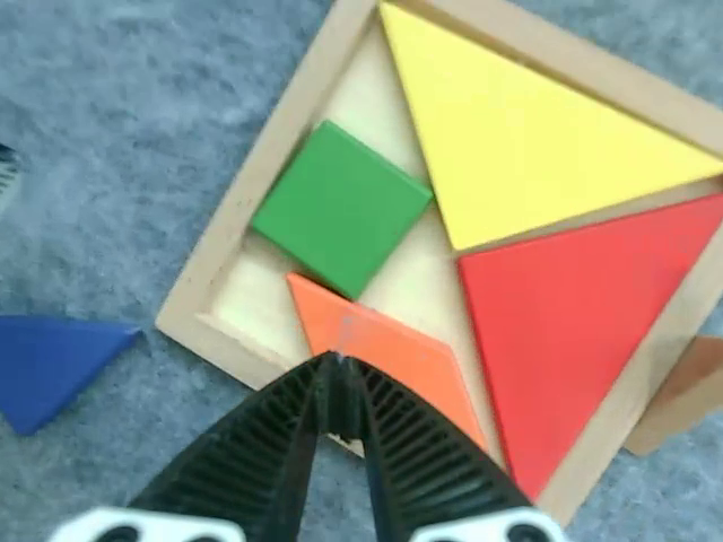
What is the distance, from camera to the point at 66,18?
0.150m

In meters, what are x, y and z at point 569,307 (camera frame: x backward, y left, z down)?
(-0.126, -0.048, 0.009)

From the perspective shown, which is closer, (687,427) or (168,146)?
(687,427)

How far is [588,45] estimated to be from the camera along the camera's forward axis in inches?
4.96

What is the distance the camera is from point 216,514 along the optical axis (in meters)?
0.077

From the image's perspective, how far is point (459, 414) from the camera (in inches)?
5.17

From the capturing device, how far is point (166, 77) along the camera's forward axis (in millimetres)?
147

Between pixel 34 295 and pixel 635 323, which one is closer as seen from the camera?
pixel 635 323

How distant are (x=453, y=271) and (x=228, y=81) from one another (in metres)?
0.083

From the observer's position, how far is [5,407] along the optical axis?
147 millimetres

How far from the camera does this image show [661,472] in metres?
0.133

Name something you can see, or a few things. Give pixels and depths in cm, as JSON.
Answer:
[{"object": "large red triangle", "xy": [565, 328], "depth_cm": 12.7}, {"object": "large yellow triangle", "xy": [520, 136], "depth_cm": 12.7}, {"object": "green square", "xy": [339, 207], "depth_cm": 13.2}, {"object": "blue triangle", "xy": [50, 361], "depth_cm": 14.4}]

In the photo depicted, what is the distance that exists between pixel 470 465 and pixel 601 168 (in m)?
0.079

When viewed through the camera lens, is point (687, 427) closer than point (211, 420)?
Yes

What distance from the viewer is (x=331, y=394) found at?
0.379 feet

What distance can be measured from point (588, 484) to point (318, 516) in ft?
0.240

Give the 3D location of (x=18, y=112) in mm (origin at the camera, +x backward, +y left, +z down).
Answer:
(-153, 107, -48)

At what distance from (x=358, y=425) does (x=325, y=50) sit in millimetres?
95
